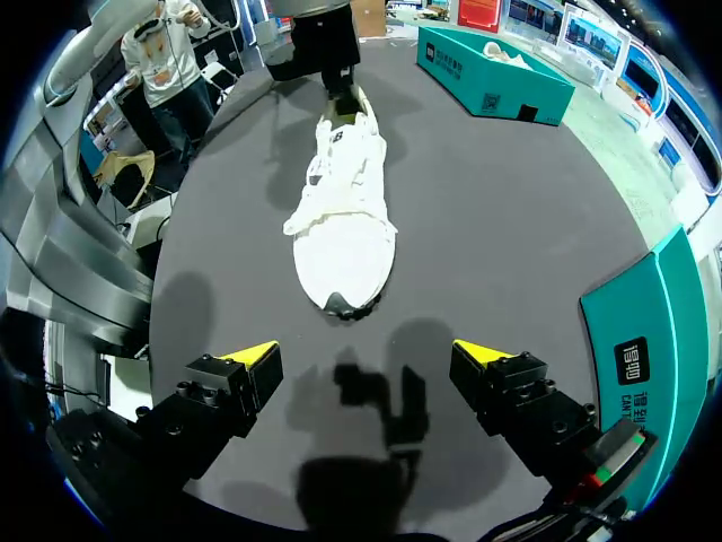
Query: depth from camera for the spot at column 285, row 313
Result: 24.9 centimeters
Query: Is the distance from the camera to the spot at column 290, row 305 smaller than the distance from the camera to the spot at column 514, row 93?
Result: Yes
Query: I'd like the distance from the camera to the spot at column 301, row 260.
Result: 21.9 centimeters
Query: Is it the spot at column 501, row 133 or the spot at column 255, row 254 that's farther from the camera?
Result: The spot at column 501, row 133
